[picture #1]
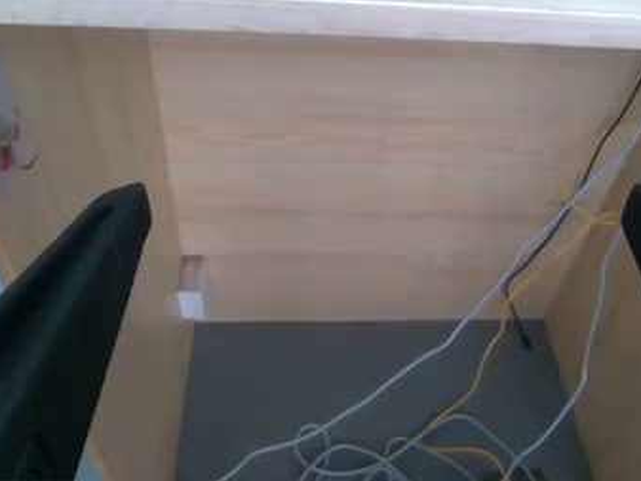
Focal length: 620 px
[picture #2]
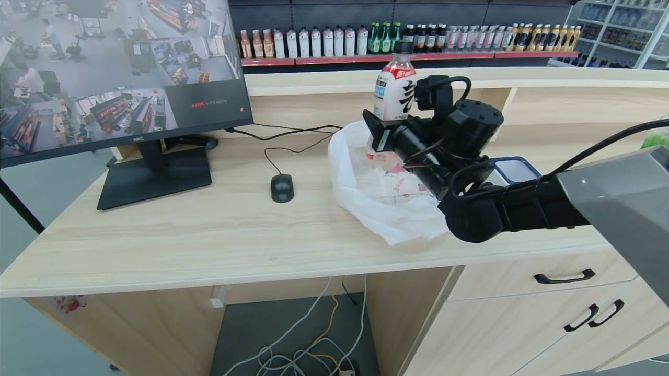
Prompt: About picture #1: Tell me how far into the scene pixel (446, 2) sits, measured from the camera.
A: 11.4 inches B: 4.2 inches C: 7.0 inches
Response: A

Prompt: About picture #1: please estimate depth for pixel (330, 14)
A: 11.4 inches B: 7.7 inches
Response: A

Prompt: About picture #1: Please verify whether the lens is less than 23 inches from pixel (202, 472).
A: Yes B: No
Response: B

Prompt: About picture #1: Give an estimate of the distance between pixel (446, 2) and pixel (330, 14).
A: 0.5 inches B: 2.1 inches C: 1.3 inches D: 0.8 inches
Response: B

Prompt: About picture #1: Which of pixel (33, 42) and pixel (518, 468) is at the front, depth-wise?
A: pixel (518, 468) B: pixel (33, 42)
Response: B

